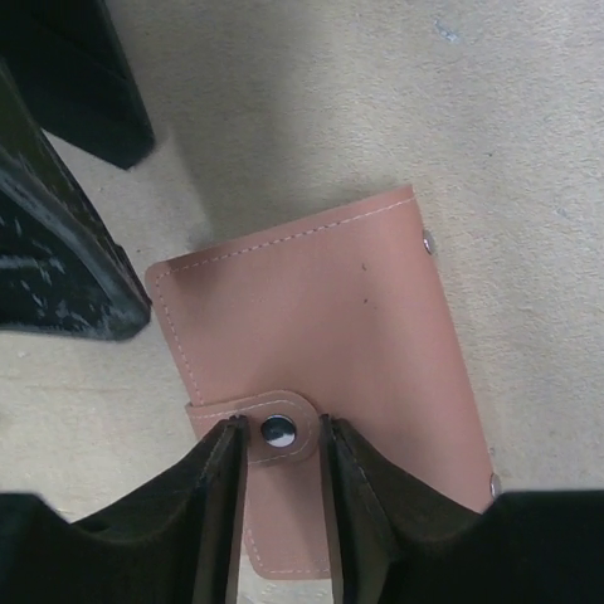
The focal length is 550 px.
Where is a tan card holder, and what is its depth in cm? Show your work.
Location: (302, 311)
Edge pixels: (198, 434), (460, 352)
Span in the image = √((460 - 198)² + (434 - 352)²) = 275 px
True span ≈ 7.8 cm
Depth = focal length · true span / span in the image = 550 · 7.8 / 275 = 15.6 cm
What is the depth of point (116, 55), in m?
0.136
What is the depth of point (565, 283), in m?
0.147
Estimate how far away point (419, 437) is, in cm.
14.7
